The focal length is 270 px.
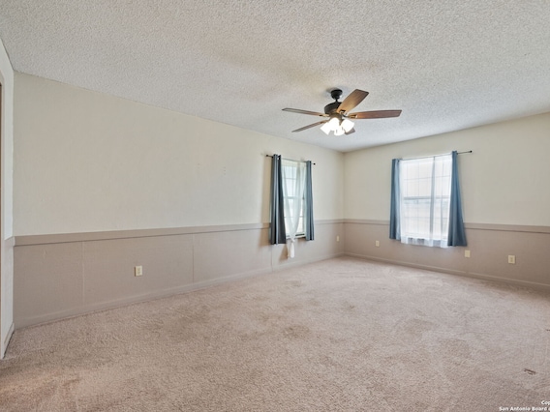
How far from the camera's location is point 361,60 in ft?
7.75

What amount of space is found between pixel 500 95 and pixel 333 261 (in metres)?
3.66

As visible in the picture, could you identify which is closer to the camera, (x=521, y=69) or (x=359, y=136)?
(x=521, y=69)

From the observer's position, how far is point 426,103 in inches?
130

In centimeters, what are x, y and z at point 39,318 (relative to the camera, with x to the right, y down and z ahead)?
(-229, 109, 261)

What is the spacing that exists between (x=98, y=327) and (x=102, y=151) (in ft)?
6.01

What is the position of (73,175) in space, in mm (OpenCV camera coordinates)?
(-2107, -317, 2815)

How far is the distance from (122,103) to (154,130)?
1.44ft

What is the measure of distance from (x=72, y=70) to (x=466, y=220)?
219 inches

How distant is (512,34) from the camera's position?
2.00 m

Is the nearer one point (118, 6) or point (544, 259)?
point (118, 6)

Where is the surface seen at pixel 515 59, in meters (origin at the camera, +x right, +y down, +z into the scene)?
(2.05, -1.25, 2.34)

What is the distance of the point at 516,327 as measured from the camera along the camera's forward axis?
2590 millimetres

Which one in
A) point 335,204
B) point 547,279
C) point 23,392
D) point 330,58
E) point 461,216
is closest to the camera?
point 23,392

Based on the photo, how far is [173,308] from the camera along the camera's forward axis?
3.07 meters

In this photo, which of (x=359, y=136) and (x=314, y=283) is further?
(x=359, y=136)

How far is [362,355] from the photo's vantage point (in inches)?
82.6

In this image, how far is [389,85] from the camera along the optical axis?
2852 millimetres

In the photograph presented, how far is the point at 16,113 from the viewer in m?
2.51

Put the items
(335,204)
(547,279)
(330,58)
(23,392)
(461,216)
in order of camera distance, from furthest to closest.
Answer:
(335,204) > (461,216) > (547,279) > (330,58) > (23,392)

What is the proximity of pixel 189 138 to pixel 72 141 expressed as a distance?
134 centimetres

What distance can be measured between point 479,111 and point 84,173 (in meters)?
4.85

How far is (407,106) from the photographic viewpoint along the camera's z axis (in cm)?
344
